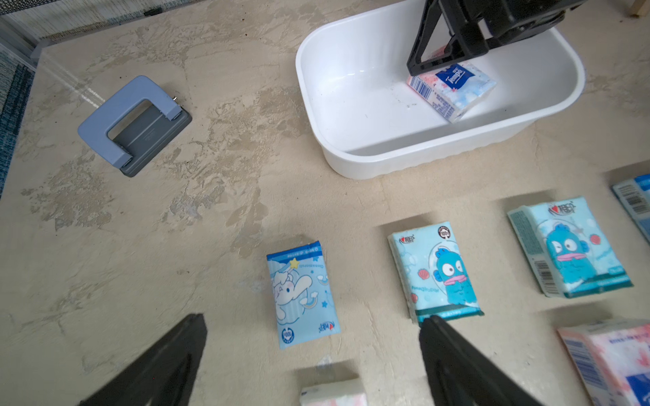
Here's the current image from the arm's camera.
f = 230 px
Input: For point (x=118, y=241) and point (x=495, y=253), whose distance to the camera is larger?
Output: point (x=118, y=241)
Input: How far is point (x=93, y=369) from me, looking through this camera?
Output: 21.3 centimetres
Input: Is point (x=278, y=44) farther from the camera than point (x=421, y=184), or is it the other way around?
Output: point (x=278, y=44)
Input: 11 centimetres: is point (x=489, y=353) farther than that from the camera?
Output: yes
Input: Give me the range from the camera to point (x=158, y=290).
Output: 23.2 centimetres
Input: How far do you reckon point (x=421, y=184) is from point (x=118, y=241)?
Output: 33.7 centimetres
